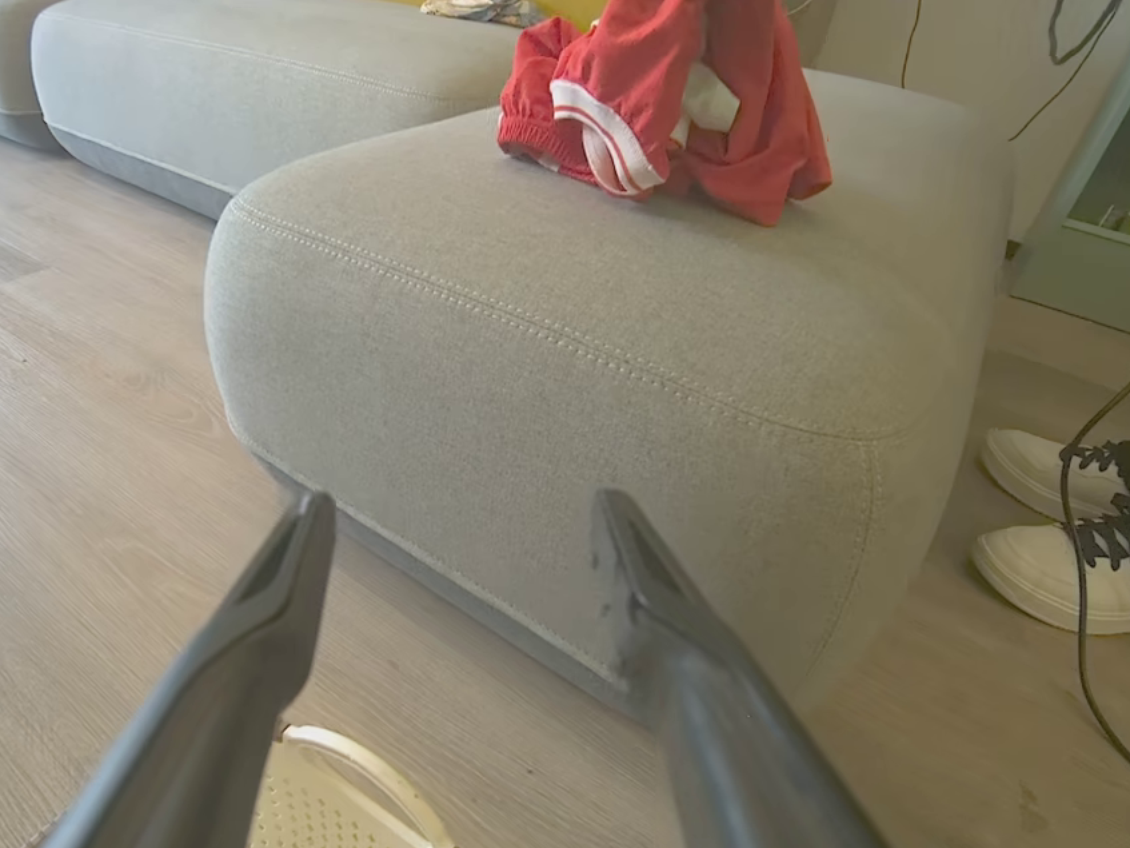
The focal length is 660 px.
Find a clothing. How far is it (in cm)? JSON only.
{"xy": [673, 92], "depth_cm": 39.0}
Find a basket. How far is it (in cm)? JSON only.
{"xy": [358, 824], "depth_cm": 38.0}
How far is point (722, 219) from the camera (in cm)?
45.1
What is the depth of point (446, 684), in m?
0.58
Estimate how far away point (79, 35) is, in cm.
119.6
